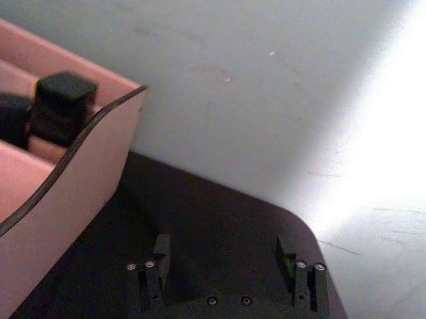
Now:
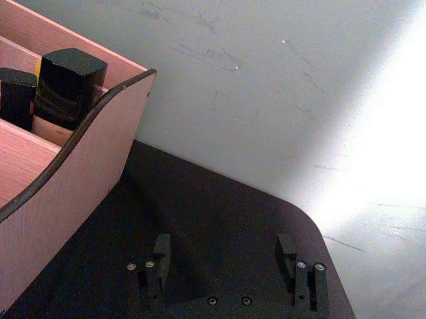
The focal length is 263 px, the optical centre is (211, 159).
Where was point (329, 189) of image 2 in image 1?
[323, 194]
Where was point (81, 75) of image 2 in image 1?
[73, 97]
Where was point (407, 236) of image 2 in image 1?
[404, 240]
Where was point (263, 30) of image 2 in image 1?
[252, 44]
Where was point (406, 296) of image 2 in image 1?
[406, 299]
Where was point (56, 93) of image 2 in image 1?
[50, 114]
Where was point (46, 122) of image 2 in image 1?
[42, 140]
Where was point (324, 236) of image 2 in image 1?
[320, 240]
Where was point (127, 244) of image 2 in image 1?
[122, 254]
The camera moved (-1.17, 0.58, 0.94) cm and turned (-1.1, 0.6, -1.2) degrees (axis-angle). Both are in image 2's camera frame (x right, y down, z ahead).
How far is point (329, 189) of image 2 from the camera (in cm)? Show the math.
Same point in image 1: (323, 194)
Lens distortion: small
With the camera's turn undone = (323, 194) rotated by (1.1, -0.6, 1.2) degrees = (319, 191)
Shift in x = 319 - 329 = -10 px
Pixels from centre = 319 - 211 = 108 px
Depth = (focal length * move right - pixels from centre * move ahead) / shift = (263 * (-1.17) - 108 * 0.94) / (-10) = (-307.71 - 101.52) / (-10) = -409.23 / (-10) = 40.9 cm
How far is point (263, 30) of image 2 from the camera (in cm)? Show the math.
Same point in image 1: (252, 44)
Lens distortion: small
With the camera's turn undone = (252, 44) rotated by (1.1, -0.6, 1.2) degrees = (252, 39)
Shift in x = 252 - 263 = -11 px
Pixels from centre = 252 - 211 = 41 px
Depth = (focal length * move right - pixels from centre * move ahead) / shift = (263 * (-1.17) - 41 * 0.94) / (-11) = (-307.71 - 38.54) / (-11) = -346.25 / (-11) = 31.5 cm
